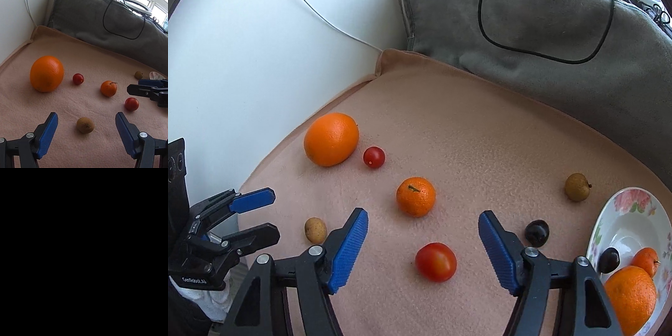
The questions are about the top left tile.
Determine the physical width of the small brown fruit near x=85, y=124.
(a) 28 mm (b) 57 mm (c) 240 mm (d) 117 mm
(a)
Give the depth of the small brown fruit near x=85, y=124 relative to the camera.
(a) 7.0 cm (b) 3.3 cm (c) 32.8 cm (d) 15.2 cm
(d)
